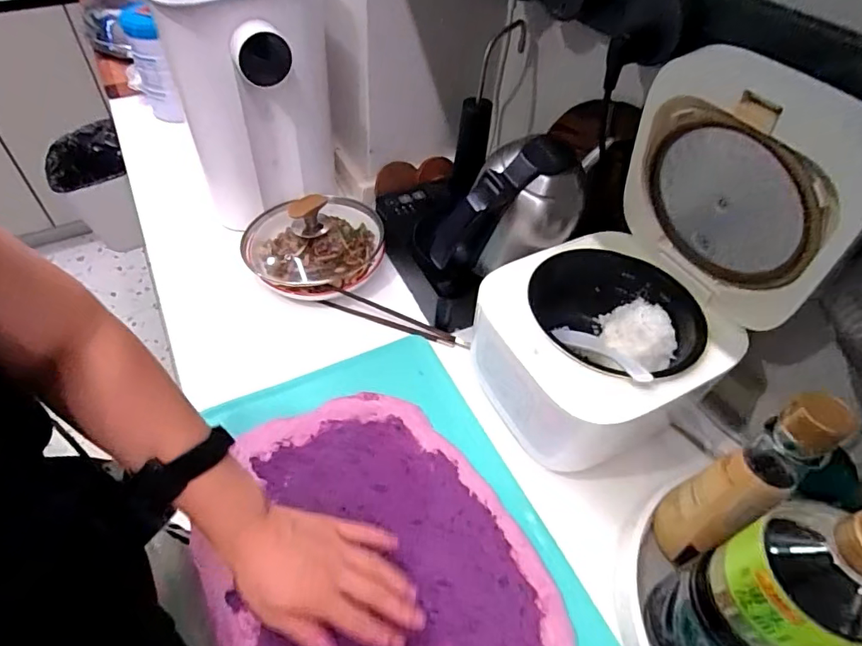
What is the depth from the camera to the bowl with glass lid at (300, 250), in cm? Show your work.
Opposite edges: (240, 248), (384, 248)
Physical size across the line of sight: about 21.1 cm
Apparent size = 384 - 240 = 144 px
Focal length: about 500 px
Distance = focal length * physical size / apparent size = 500 * 21.1 / 144 = 73.3 cm
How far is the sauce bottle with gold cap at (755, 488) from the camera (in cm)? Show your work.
Opposite edges: (658, 547), (848, 405)
Physical size across the line of sight: about 19.6 cm
Apparent size = sqrt((848 - 658)^2 + (547 - 405)^2) = 237 px
Distance = focal length * physical size / apparent size = 500 * 19.6 / 237 = 41.4 cm
